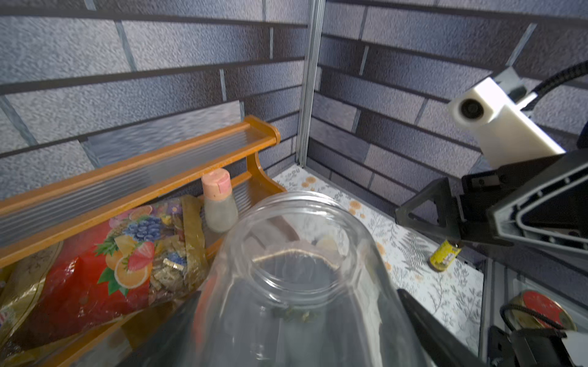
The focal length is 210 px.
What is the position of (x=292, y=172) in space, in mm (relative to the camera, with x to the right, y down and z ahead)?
(-20, -40, 868)

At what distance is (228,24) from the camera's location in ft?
1.590

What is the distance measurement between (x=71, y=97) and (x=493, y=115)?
56.7 cm

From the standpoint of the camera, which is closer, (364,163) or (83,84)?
(83,84)

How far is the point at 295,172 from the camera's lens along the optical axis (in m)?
0.865

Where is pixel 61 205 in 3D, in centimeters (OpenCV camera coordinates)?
(-29.4, 2.7, 25.7)

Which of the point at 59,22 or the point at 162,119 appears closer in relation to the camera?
the point at 59,22

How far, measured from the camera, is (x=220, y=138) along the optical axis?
16.37 inches

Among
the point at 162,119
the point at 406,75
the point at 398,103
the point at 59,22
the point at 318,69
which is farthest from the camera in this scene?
the point at 318,69

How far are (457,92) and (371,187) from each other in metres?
0.375

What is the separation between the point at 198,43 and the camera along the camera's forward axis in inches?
17.89

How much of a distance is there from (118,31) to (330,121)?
0.620 m

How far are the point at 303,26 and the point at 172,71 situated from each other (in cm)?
43.6

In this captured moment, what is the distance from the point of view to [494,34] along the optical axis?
43.9cm

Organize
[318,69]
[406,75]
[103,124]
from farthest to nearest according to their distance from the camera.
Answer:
[318,69], [406,75], [103,124]

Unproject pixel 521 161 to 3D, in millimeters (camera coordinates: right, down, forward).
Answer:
(195, -17, 179)

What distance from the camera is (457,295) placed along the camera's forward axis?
1.749ft

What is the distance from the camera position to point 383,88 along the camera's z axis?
0.624 meters

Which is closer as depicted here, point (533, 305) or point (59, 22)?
point (59, 22)

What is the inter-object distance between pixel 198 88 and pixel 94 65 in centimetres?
18.3

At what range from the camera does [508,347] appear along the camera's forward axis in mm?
445

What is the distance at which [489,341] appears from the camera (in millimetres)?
456

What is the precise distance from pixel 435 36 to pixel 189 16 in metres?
0.562
